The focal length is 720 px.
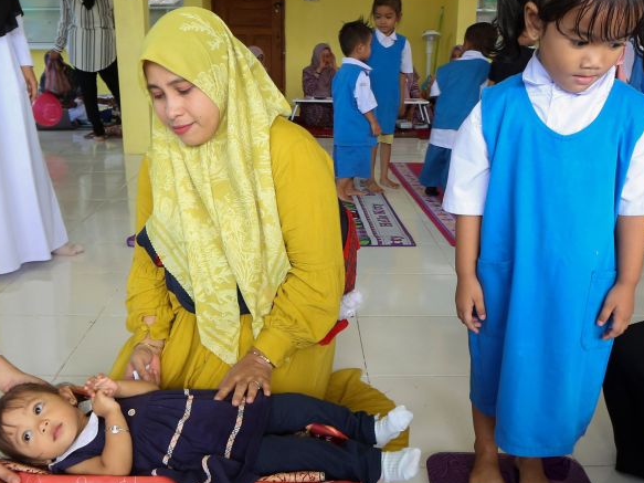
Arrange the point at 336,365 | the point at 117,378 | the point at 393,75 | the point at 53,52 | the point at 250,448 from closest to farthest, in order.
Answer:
the point at 250,448 < the point at 117,378 < the point at 336,365 < the point at 393,75 < the point at 53,52

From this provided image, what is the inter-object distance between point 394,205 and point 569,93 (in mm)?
3449

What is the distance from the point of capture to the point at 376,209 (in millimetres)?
4669

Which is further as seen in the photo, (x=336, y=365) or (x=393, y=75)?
(x=393, y=75)

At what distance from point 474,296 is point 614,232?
312mm

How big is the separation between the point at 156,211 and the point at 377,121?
350 centimetres

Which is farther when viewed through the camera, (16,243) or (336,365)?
(16,243)

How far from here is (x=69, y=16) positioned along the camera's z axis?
6.65m

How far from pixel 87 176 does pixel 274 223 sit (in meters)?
4.19

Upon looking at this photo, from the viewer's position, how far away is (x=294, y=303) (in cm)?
165

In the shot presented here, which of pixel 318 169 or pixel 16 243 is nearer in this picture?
pixel 318 169

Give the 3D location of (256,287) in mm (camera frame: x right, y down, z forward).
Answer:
(-143, 107, 1644)

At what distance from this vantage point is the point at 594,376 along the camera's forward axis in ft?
4.91

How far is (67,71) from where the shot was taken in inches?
316

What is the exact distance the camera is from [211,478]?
1.38 meters

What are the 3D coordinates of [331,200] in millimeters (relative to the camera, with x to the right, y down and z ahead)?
(27, -92, 1697)

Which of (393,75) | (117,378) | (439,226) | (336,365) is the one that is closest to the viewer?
(117,378)

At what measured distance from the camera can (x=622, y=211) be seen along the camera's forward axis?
141cm

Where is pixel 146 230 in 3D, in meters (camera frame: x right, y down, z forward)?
(-0.42, -0.02, 1.81)

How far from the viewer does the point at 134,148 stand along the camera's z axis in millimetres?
6433

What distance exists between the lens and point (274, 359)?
1.63 m

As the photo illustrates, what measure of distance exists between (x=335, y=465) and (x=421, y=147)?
6.14 metres

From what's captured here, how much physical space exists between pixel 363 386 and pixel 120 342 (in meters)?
1.01
